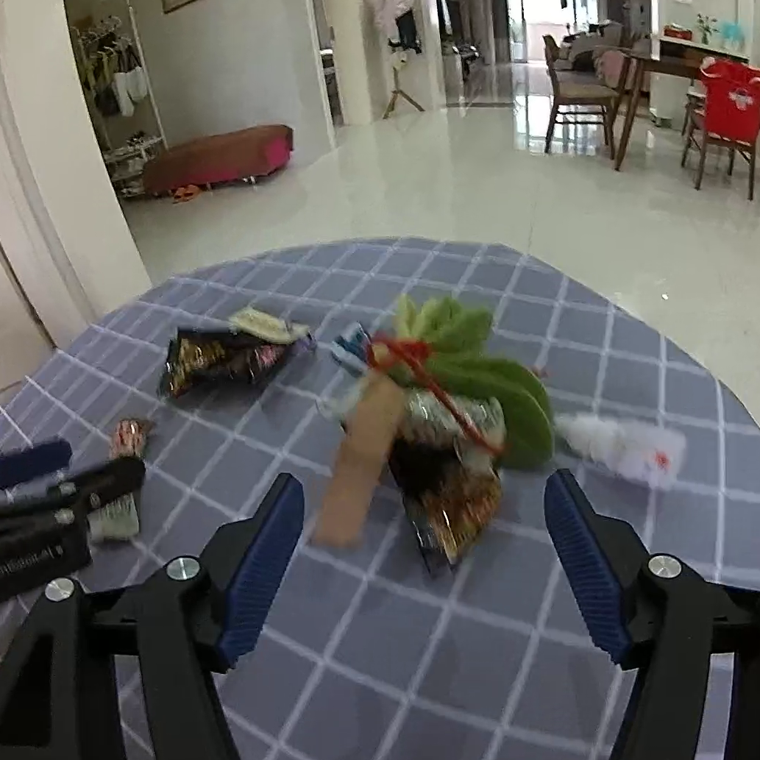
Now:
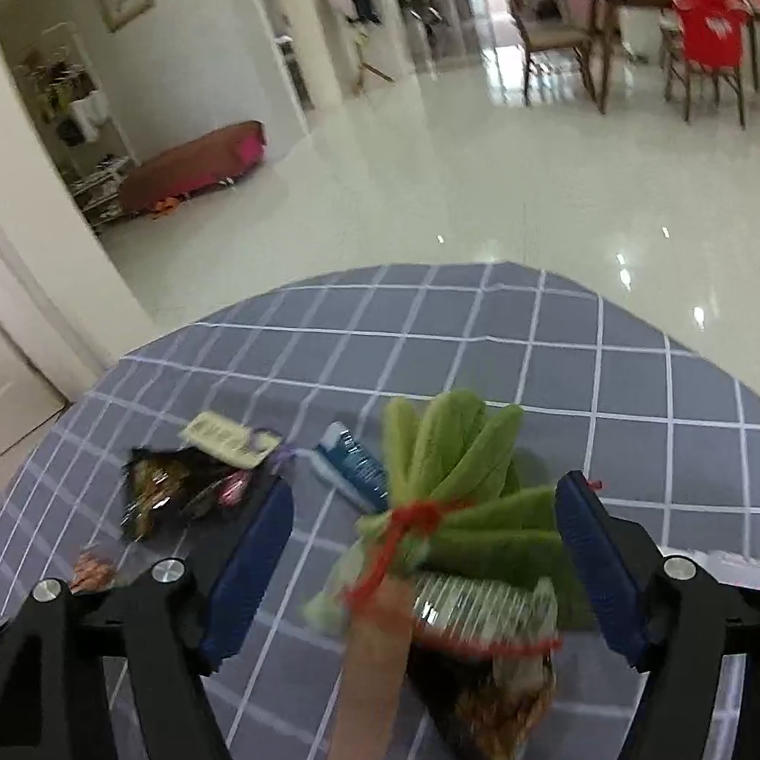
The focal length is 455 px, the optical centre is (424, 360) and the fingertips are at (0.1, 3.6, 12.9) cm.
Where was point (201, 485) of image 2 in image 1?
[238, 353]
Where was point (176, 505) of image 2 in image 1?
[212, 366]
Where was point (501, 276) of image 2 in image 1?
[492, 252]
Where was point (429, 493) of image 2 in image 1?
[423, 339]
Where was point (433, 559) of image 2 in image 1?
[418, 381]
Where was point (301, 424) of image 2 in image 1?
[324, 328]
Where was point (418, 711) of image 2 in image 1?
[386, 519]
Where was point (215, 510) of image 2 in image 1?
[247, 371]
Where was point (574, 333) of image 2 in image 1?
[541, 292]
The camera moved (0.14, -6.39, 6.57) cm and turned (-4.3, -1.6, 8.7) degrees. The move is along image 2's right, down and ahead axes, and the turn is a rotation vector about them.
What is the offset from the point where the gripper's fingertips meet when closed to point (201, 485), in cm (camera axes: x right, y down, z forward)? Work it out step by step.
Match in image 1: (238, 353)
Lens distortion: too large to triangulate
Estimated depth ~ 18.7 cm
Right of the camera ~ -10.3 cm
Down from the camera ~ 5.8 cm
Offset = (right, down, depth) - fingertips = (-10.3, 5.8, 18.7) - (0.1, 3.6, 12.9) = (-10.4, 2.2, 5.8) cm
Would the fingertips close on that exact spot? no
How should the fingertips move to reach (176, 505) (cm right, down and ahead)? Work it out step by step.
Match in image 1: (212, 366)
Lens distortion: too large to triangulate
Estimated depth ~ 18.3 cm
Right of the camera ~ -11.7 cm
Down from the camera ~ 6.8 cm
Offset = (right, down, depth) - fingertips = (-11.7, 6.8, 18.3) - (0.1, 3.6, 12.9) = (-11.8, 3.2, 5.4) cm
Would the fingertips close on that exact spot? no
